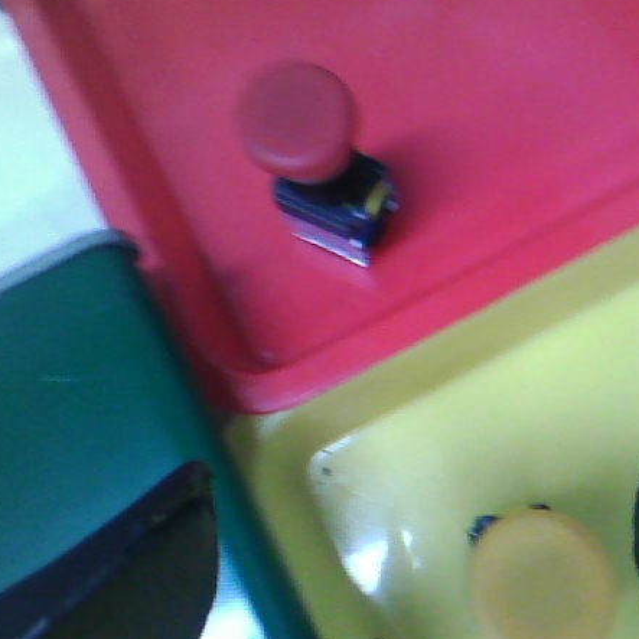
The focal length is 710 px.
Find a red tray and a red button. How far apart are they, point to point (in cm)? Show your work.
Red tray: pixel (535, 123), depth ≈ 30.3 cm
Red button: pixel (299, 106), depth ≈ 22.1 cm
Gap across the image ≈ 8.8 cm
Depth gap = 30.3 - 22.1 = 8.2 cm
Total distance = sqrt(gap across the image^2 + depth gap^2) = sqrt(8.8^2 + 8.2^2) = 12.0 cm
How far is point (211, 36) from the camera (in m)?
0.324
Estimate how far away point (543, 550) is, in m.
0.186
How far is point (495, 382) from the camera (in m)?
0.272
